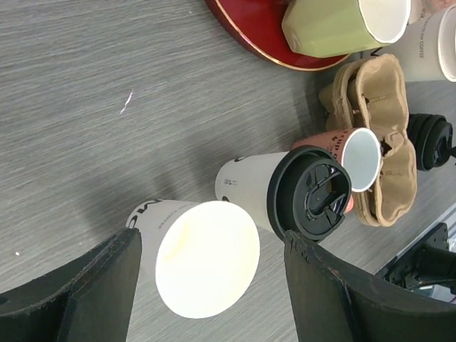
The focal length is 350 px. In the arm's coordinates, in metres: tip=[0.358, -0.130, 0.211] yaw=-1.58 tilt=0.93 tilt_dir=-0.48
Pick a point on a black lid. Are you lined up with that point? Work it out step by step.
Black lid: pixel (310, 191)
Spot straight below the gripper: (98, 197)
Gap right in the picture ≈ 0.142 m
Gap up in the picture ≈ 0.008 m
Picture right, in the arm's axes = (cos(yaw), sin(yaw)) = (cos(-1.58), sin(-1.58)) = (-0.009, -1.000)
Picture up, in the arm's axes = (-sin(yaw), cos(yaw)) = (1.000, -0.009)
Move = gap right * picture right + gap up * picture up = 0.142 * (-0.009, -1.000) + 0.008 * (1.000, -0.009) = (0.007, -0.142) m
Target = tip + move = (0.358, -0.130) + (0.007, -0.142) = (0.365, -0.272) m
Length of the move = sqrt(0.007^2 + (-0.142)^2) = 0.142 m
Lined up (within 0.02 m)? 0.142 >= 0.02, so no
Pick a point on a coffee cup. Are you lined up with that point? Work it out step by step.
Coffee cup: pixel (199, 246)
Spot straight below the gripper: (98, 197)
Gap right in the picture ≈ 0.045 m
Gap up in the picture ≈ -0.029 m
Picture right, in the arm's axes = (cos(yaw), sin(yaw)) = (cos(-1.58), sin(-1.58)) = (-0.009, -1.000)
Picture up, in the arm's axes = (-sin(yaw), cos(yaw)) = (1.000, -0.009)
Move = gap right * picture right + gap up * picture up = 0.045 * (-0.009, -1.000) + (-0.029) * (1.000, -0.009) = (-0.029, -0.045) m
Target = tip + move = (0.358, -0.130) + (-0.029, -0.045) = (0.329, -0.175) m
Length of the move = sqrt((-0.029)^2 + (-0.045)^2) = 0.054 m
Lined up (within 0.02 m)? 0.054 >= 0.02, so no
